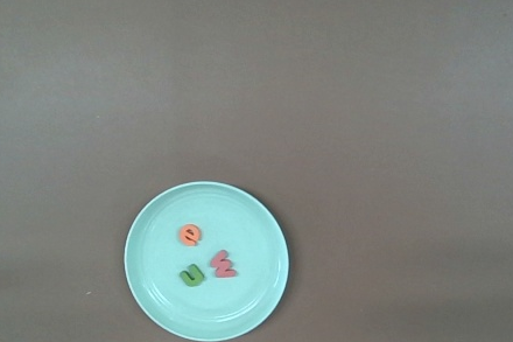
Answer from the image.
The blue plate at pixel (217, 309) has a width of 20 cm.
The distance between the lens and the blue plate at pixel (217, 309) is 58 cm.
